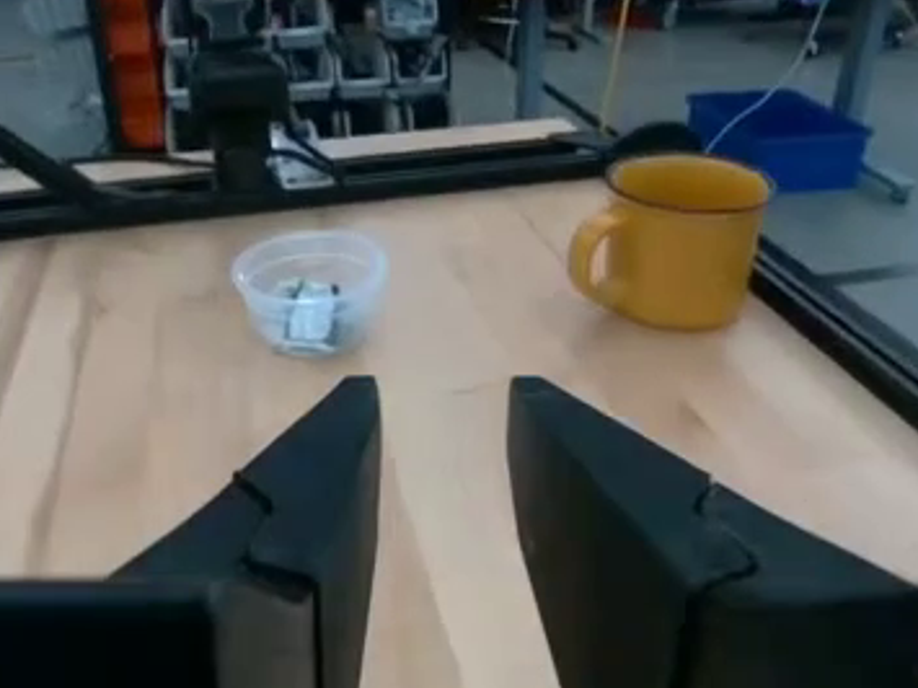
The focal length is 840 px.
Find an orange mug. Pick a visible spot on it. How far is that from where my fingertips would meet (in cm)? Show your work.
Where the fingertips would meet: at (439, 407), depth ≈ 10.9 cm
Orange mug: at (678, 226), depth ≈ 53.8 cm
Ahead = object depth - fingertip depth = 53.8 - 10.9 = 42.9 cm
Right of the fingertips ≈ 19.6 cm
Down from the fingertips ≈ -4.3 cm
Distance = √(ahead² + right² + down²) = √(42.9² + 19.6² + (-4.3)²) = 47.4 cm
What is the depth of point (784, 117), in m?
2.895
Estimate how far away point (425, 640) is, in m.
0.371
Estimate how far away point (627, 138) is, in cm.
83.8
